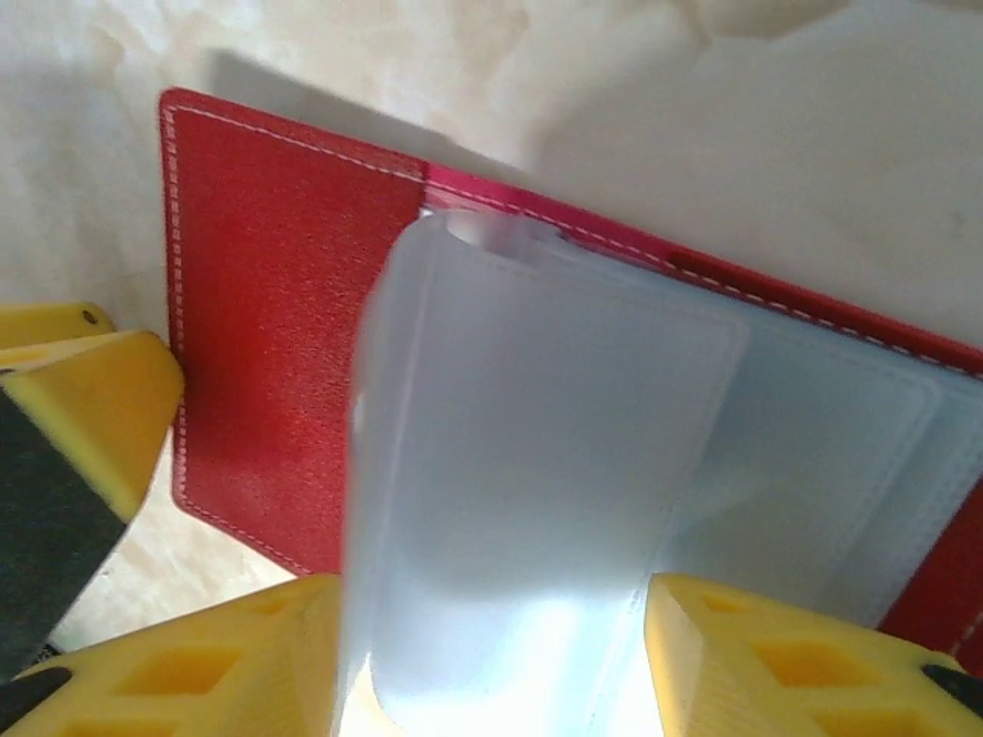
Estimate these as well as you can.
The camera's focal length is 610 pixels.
Query: In the wrist view, how should the gripper be shifted to sit in line with the red cover at pixel <277, 338> (metres)? Digits only. Count right and up as positive.
Result: -0.046, 0.024
Query: What is the remaining forward travel for the fingers to reach the red cover at pixel <277, 338> (metres)? Digits only.
Result: 0.050
